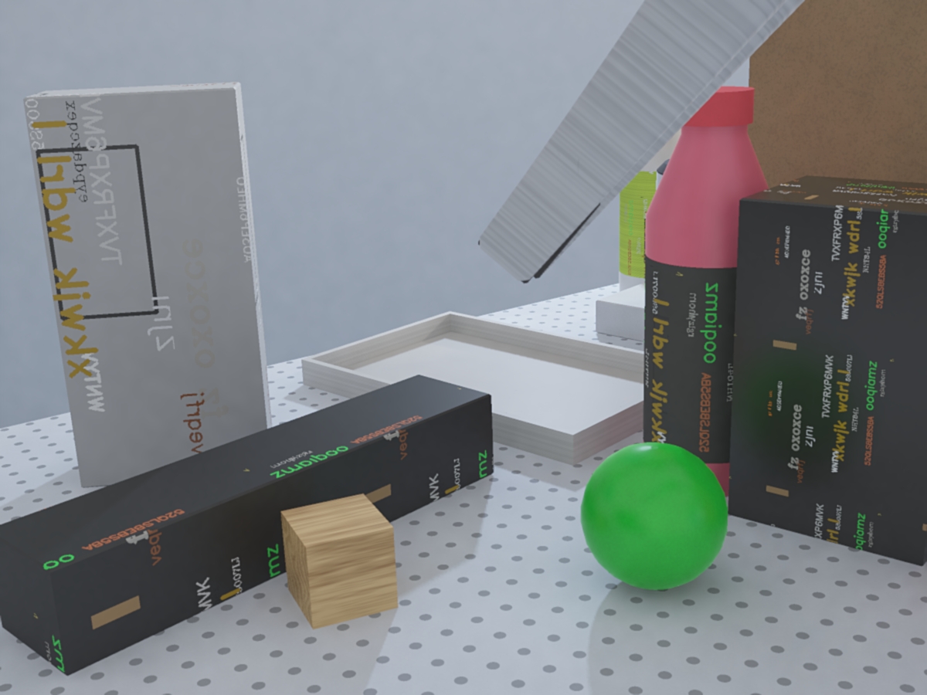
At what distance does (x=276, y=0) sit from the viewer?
8.835 feet

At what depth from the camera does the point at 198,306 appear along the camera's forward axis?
1.571ft

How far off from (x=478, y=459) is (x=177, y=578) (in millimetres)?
151

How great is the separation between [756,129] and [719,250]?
0.401 ft

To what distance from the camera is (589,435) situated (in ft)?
1.657

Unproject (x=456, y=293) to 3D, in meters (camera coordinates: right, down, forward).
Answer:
(-0.019, -0.141, 2.930)

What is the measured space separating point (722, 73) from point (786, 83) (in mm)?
274

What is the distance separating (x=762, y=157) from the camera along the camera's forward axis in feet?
1.734

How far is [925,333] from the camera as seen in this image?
0.379 m

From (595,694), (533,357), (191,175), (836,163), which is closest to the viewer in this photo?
(595,694)

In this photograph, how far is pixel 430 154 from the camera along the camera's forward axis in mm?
2821

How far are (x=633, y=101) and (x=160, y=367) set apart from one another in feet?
1.003

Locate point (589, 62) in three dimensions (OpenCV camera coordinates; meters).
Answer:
(0.312, -0.710, 2.774)

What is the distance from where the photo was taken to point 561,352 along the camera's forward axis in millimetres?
643

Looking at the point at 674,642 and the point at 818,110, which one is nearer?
the point at 674,642

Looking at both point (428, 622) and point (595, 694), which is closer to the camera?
point (595, 694)

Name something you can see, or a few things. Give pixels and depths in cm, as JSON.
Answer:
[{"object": "box", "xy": [151, 271], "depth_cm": 47.2}]

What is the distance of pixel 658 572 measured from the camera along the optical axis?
0.372m
